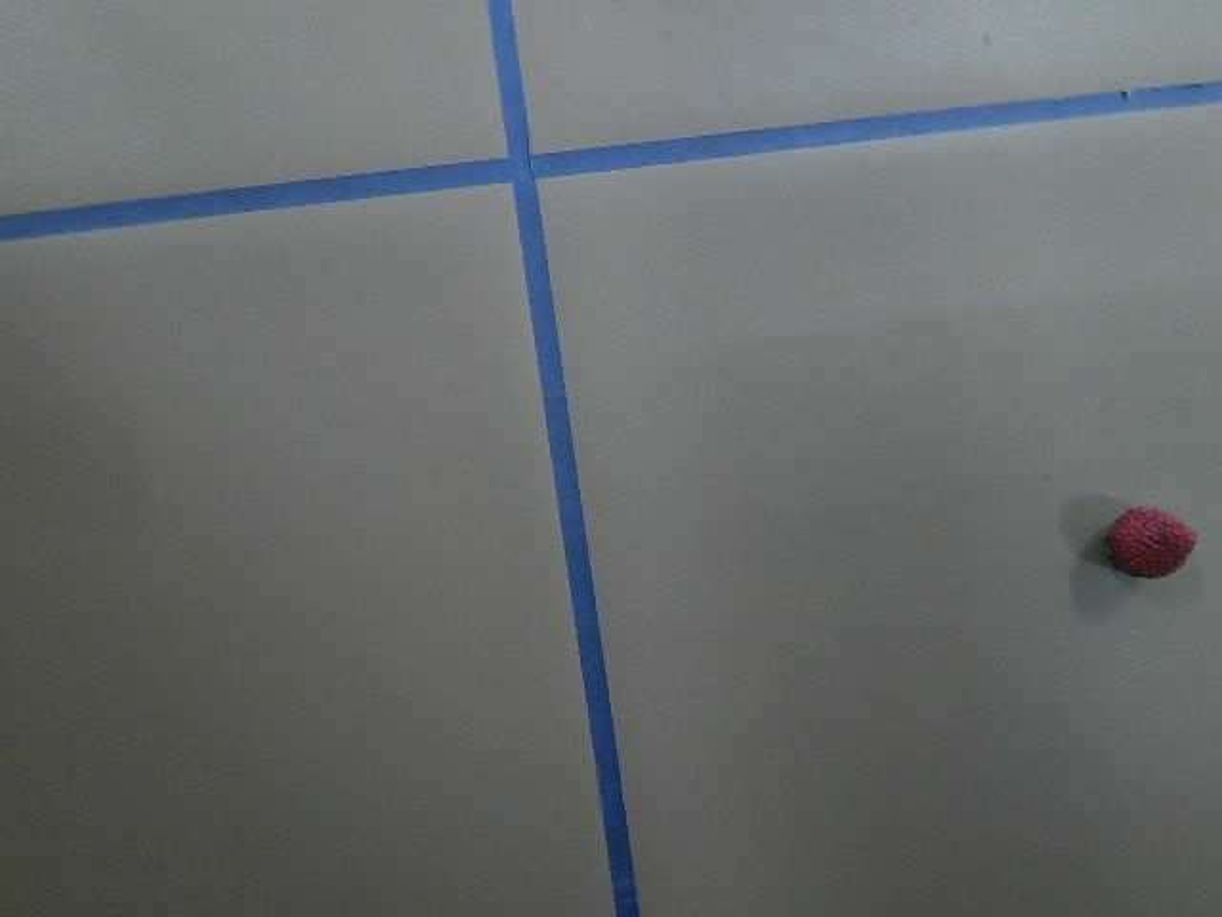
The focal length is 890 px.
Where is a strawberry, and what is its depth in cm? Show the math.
Position in the image: (1148, 543)
Edges: (1132, 575), (1165, 510)
Size in the image = sqrt((1165 - 1132)**2 + (575 - 510)**2) = 73 px
True size ~ 3.1 cm
Distance = focal length * true size / size in the image = 890 * 3.1 / 73 = 37.8 cm
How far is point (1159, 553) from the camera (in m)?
0.37
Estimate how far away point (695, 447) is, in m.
0.38
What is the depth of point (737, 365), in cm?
37.8
